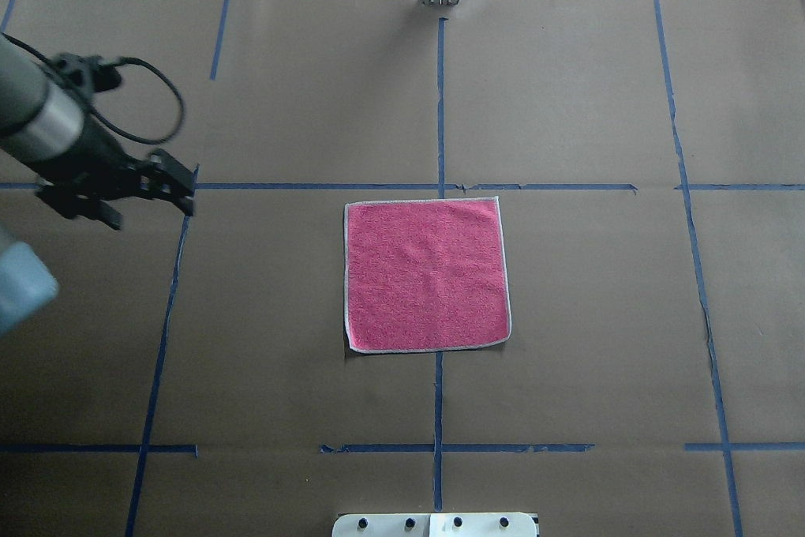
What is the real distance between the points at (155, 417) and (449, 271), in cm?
45.9
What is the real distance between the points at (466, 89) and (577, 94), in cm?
19.5
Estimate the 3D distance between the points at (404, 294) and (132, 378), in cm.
40.3
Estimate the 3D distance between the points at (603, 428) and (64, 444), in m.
0.74
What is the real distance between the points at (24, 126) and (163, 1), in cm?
68.8
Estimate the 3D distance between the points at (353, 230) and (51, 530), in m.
0.56
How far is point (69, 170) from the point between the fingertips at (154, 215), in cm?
15.6
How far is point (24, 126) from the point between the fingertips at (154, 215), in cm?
21.7
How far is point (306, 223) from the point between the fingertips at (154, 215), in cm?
23.8
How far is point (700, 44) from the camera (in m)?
1.00
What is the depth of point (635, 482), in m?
0.74
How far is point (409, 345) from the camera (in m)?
0.80
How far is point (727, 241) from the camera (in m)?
0.86
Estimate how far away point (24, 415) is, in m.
0.76
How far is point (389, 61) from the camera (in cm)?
98.7
